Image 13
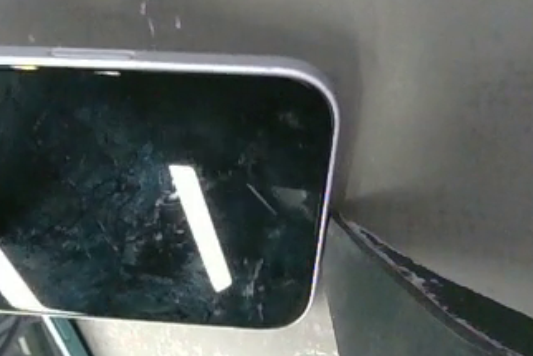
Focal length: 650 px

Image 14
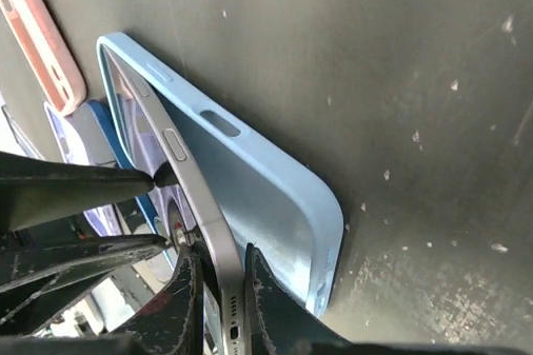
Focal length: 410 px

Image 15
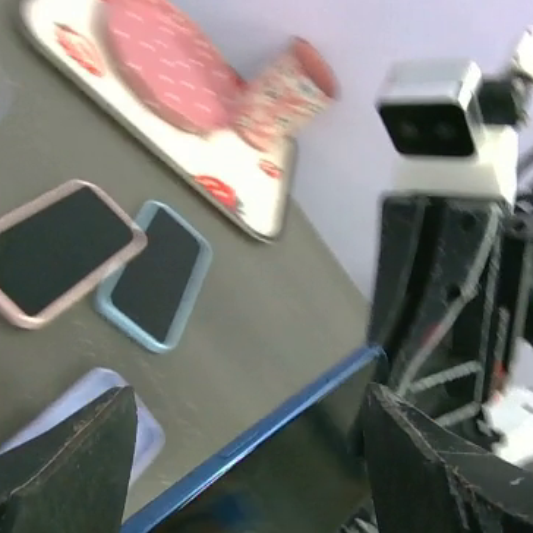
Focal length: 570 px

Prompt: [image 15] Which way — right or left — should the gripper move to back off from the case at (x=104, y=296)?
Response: right

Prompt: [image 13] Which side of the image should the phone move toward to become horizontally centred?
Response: right

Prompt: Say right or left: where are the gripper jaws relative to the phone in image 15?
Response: right

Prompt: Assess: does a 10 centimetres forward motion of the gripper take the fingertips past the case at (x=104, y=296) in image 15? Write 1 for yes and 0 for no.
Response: 0

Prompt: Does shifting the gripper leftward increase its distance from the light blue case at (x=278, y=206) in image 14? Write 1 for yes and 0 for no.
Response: 1

